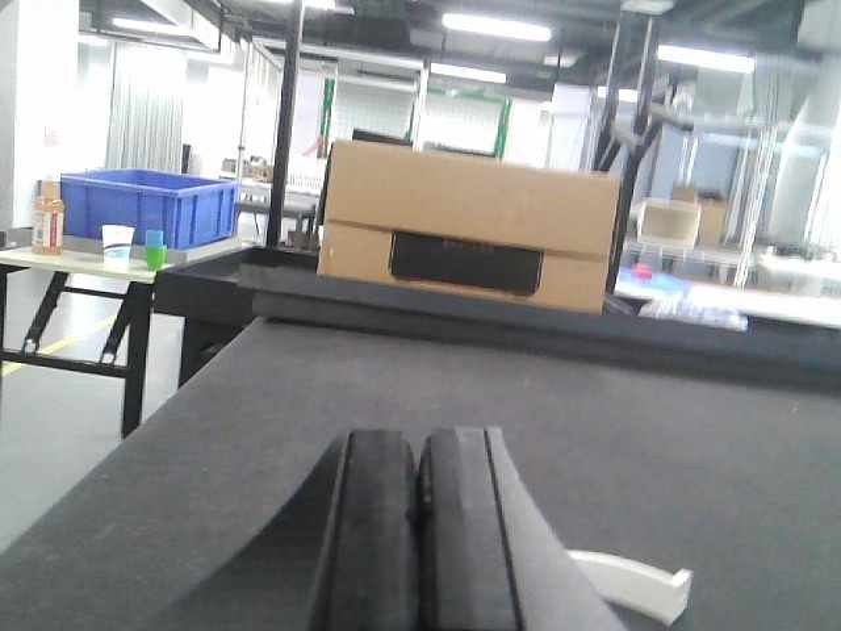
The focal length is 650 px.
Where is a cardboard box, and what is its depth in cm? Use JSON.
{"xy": [444, 222], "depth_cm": 98.4}
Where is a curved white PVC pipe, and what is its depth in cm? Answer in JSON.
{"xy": [628, 584], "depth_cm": 40.6}
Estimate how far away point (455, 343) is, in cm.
98.1
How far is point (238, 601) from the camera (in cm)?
6.9
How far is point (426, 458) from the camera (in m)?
0.10
